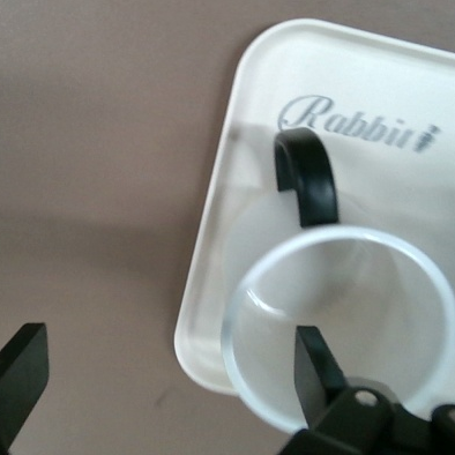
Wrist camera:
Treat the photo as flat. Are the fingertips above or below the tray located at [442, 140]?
In the photo, the fingertips are below the tray located at [442, 140].

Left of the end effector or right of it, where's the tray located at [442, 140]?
Right, that's it.

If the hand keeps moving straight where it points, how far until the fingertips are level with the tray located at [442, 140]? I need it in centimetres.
Looks like 8.4 centimetres.

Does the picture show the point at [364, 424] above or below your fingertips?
In the picture, the point at [364, 424] is below the fingertips.

